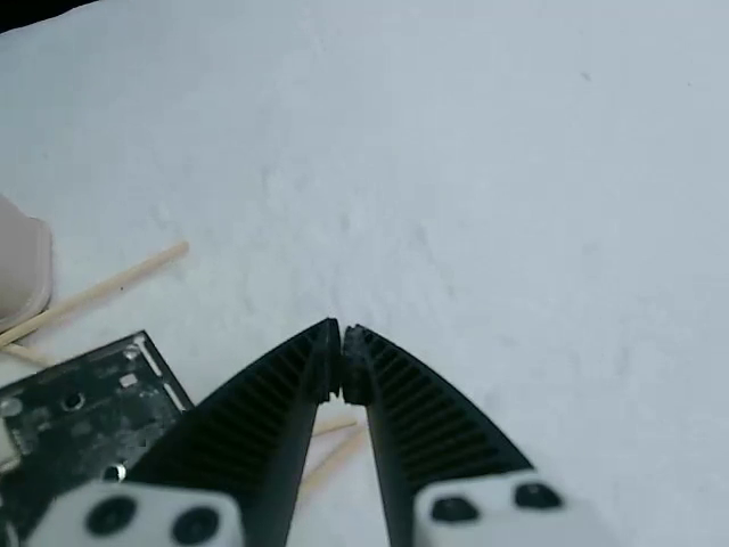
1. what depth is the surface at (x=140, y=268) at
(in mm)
275 mm
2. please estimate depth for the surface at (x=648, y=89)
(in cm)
30.1 cm
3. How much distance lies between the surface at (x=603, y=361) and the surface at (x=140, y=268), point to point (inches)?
9.2 in
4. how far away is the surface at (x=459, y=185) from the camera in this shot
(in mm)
283 mm
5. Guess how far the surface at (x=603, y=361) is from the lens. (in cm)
22.9 cm
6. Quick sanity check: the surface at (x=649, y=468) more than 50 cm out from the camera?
no
